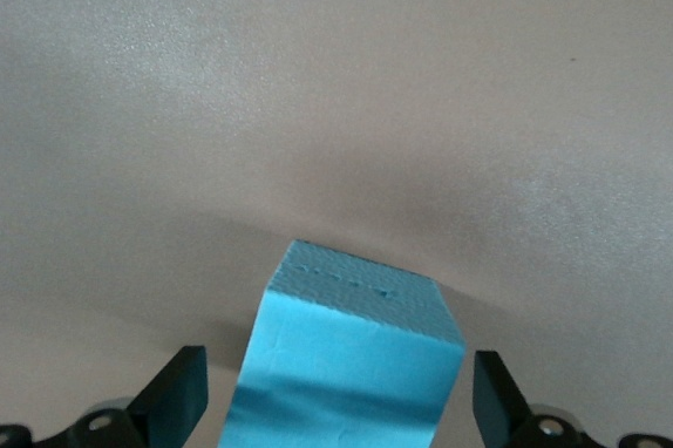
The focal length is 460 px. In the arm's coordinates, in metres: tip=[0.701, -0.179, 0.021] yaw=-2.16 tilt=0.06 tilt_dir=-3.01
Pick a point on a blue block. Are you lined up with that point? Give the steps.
Blue block: at (357, 350)
Going straight down, the gripper lands at: (340, 373)
Error right in the image: about 0.007 m
Error up in the image: about 0.026 m
Image right, in the arm's axes = (cos(yaw), sin(yaw)) = (cos(-2.16), sin(-2.16)) = (-0.556, -0.831)
Image up, in the arm's axes = (-sin(yaw), cos(yaw)) = (0.831, -0.556)
Move = error right * image right + error up * image up = 0.007 * (-0.556, -0.831) + 0.026 * (0.831, -0.556) = (0.018, -0.020) m
New position = tip + move = (0.701, -0.179) + (0.018, -0.020) = (0.719, -0.199) m
Distance to move = sqrt(0.018^2 + (-0.020)^2) = 0.027 m
Lined up (within 0.02 m)? 0.027 >= 0.02, so no
